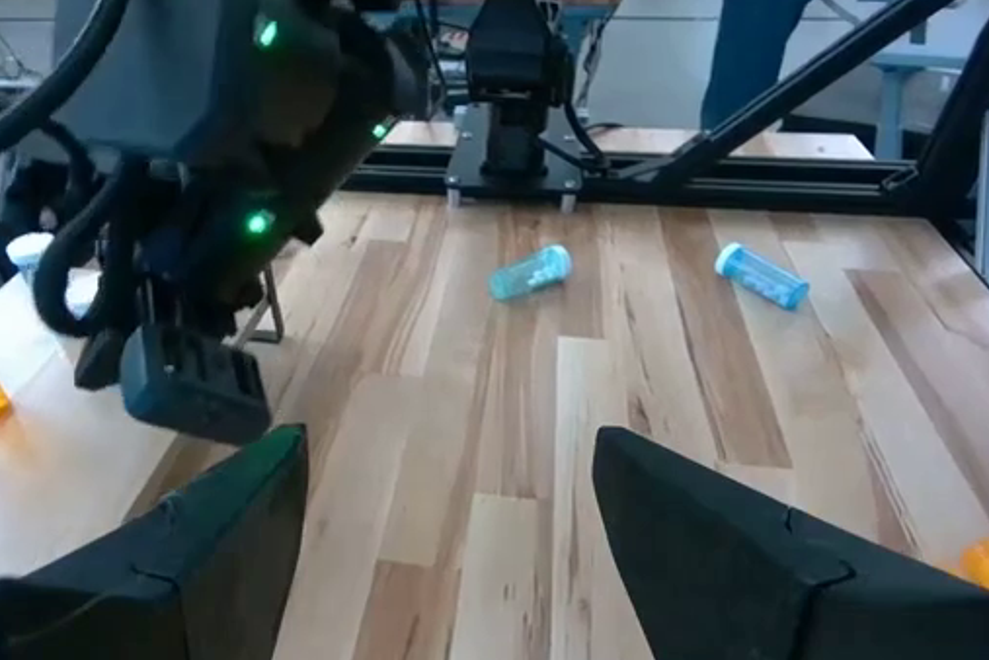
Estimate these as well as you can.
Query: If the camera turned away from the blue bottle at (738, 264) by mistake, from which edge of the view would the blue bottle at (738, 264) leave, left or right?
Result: Right.
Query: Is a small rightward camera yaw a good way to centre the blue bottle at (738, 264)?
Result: Yes.
